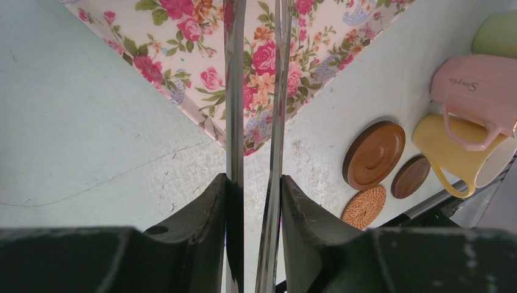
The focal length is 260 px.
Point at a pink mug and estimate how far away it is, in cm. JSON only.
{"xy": [474, 80], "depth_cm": 31.1}
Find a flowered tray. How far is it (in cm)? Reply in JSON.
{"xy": [164, 33], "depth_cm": 18.9}
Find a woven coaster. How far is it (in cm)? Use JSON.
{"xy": [363, 209], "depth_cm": 43.8}
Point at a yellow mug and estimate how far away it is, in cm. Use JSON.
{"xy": [476, 167], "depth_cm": 32.5}
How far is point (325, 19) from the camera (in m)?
0.241
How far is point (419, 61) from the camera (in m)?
0.334
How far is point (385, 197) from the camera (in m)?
0.454
